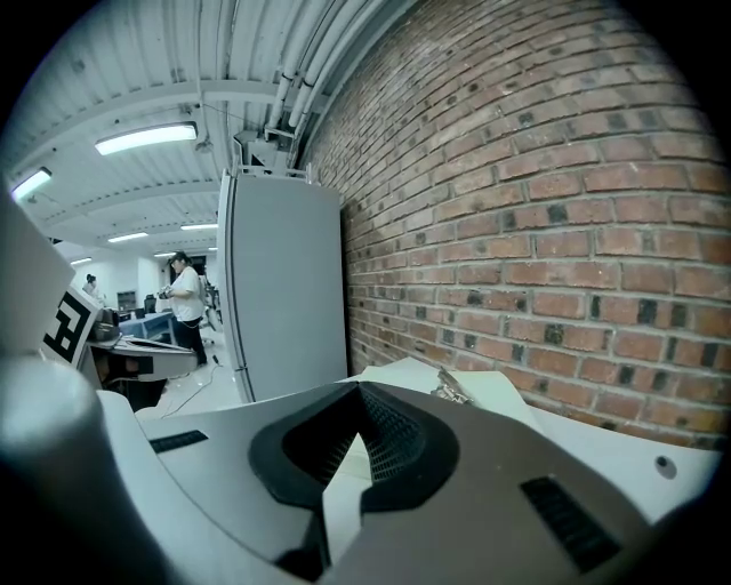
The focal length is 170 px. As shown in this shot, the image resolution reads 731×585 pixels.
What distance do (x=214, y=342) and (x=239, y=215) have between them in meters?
3.080

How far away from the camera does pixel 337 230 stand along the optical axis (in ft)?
2.694

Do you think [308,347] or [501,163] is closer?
[501,163]

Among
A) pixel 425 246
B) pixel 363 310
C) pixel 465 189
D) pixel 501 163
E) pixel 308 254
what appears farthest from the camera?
pixel 363 310

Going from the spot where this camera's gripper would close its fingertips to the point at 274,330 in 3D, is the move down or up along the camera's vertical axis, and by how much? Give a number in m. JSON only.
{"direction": "down", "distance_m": 0.091}

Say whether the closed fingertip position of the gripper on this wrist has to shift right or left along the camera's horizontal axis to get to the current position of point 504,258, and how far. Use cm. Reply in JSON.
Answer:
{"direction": "right", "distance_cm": 32.4}

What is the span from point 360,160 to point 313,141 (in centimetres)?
120.2

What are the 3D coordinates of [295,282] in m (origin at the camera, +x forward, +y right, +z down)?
(0.729, -0.295, -0.063)

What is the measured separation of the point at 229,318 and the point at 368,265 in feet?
2.063

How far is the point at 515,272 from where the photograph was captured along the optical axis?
0.987 ft

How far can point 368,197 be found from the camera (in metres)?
0.726

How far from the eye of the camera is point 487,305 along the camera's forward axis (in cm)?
36.4

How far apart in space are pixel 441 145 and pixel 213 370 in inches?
111.21

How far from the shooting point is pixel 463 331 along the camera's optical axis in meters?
0.423

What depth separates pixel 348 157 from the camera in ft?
2.731

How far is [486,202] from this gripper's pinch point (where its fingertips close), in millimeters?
467

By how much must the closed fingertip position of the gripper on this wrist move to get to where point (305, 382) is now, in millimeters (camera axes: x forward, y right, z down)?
(668, -271, 363)

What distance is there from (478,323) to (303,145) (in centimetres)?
246.5

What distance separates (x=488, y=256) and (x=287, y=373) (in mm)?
867

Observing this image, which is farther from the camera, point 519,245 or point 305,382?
point 305,382

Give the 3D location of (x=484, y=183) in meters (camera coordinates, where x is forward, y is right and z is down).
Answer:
(0.322, 0.295, -0.274)

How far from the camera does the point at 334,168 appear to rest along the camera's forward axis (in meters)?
1.004

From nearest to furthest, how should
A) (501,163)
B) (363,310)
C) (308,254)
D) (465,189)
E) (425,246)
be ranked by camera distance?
(501,163)
(465,189)
(425,246)
(308,254)
(363,310)

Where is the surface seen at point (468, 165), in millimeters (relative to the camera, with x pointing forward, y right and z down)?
(343, 276, -342)

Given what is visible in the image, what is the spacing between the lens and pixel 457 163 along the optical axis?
0.368 metres

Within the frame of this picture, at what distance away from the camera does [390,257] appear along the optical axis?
648 mm
